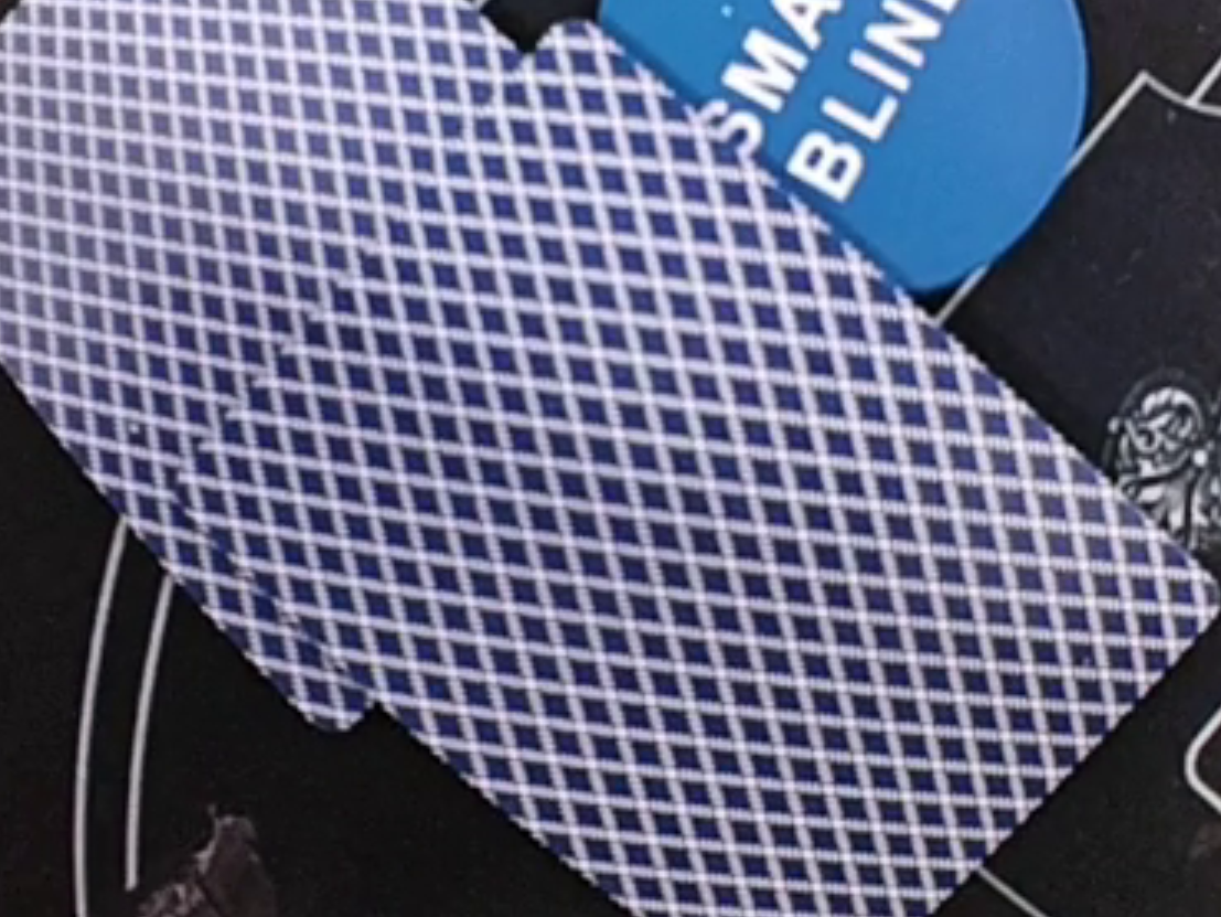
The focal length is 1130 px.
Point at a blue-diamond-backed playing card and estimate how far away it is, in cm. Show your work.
Position in the image: (679, 531)
Endpoints: (450, 764), (885, 279)
Size in the image = sqrt((885 - 450)^2 + (764 - 279)^2) = 651 px
Physical size: about 6.2 cm
Distance = focal length * physical size / size in the image = 1130 * 6.2 / 651 = 10.8 cm
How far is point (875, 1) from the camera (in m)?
0.11
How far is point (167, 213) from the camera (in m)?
0.10
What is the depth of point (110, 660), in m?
0.10
